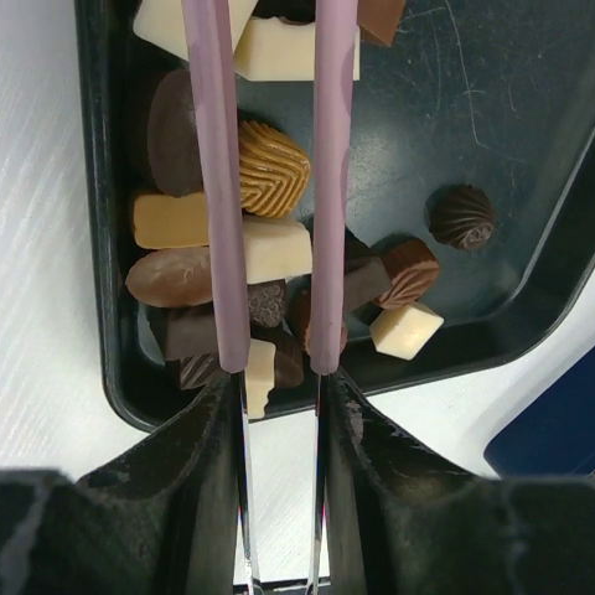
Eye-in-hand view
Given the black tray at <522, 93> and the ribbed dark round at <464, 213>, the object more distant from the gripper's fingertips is the black tray.
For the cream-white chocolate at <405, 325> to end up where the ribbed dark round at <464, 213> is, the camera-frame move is 2.1cm to the right, 4.9cm up and 2.0cm back.
